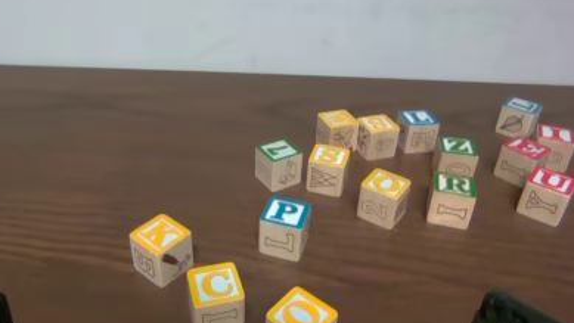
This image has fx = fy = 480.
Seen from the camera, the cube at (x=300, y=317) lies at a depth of 25.9 centimetres.
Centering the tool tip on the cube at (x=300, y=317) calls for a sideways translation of 3.3 centimetres to the right.
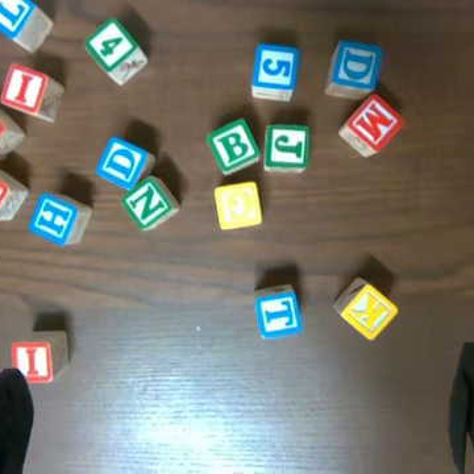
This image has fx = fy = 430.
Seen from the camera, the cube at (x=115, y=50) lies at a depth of 30.5 centimetres.
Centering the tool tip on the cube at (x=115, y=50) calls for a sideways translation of 8.3 centimetres to the left.
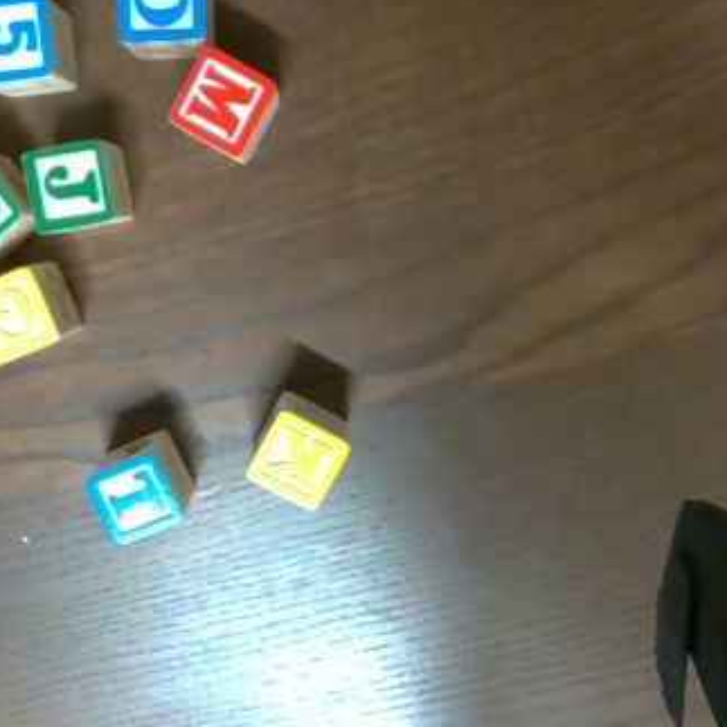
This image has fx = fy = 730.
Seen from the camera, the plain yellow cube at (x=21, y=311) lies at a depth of 27.3 centimetres.
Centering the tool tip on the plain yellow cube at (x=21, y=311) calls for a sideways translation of 9.5 centimetres to the left.
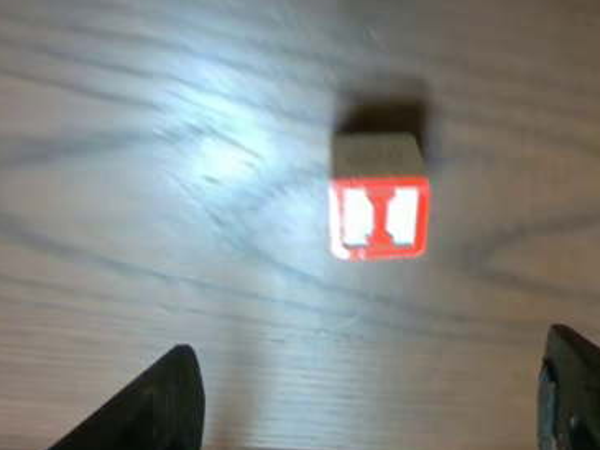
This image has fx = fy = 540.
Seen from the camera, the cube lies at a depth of 15.6 centimetres.
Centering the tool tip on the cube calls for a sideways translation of 0.6 centimetres to the right.
